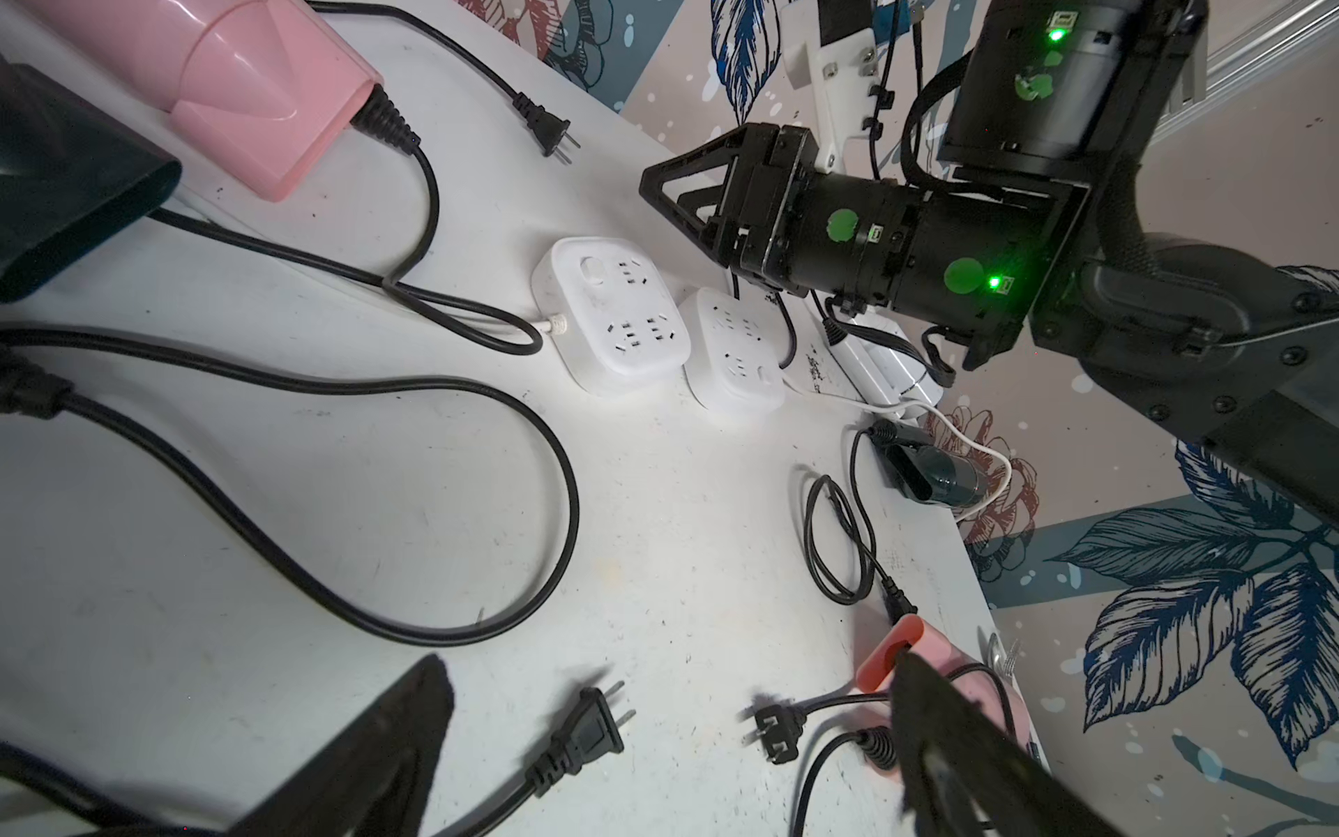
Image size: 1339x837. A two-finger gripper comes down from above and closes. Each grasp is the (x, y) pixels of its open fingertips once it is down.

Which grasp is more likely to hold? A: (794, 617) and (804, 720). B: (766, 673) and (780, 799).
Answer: B

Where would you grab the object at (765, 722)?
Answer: [[773, 674], [786, 797]]

